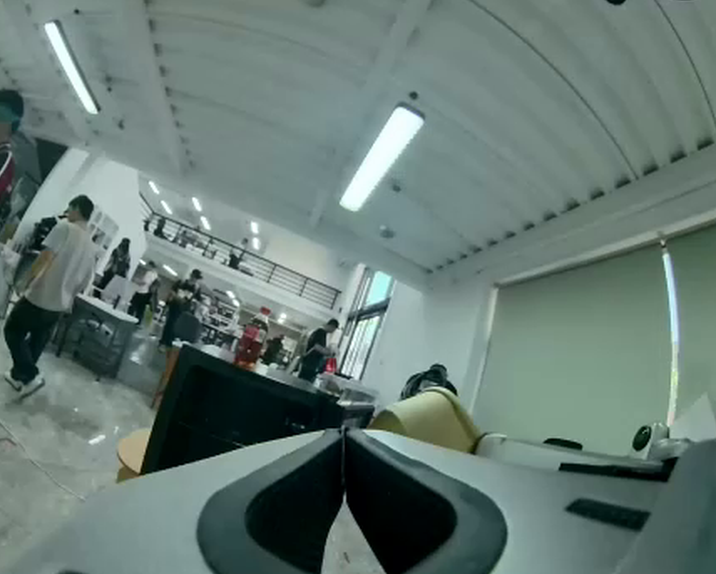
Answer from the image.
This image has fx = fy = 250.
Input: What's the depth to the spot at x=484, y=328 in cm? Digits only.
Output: 262
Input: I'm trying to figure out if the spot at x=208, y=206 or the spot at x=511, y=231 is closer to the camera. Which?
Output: spot at x=511, y=231
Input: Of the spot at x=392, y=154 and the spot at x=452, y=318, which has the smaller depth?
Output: spot at x=392, y=154
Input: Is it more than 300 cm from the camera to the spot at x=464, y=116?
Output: No.
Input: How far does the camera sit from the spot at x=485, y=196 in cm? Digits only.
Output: 213
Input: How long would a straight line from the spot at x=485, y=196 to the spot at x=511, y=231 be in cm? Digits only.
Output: 56
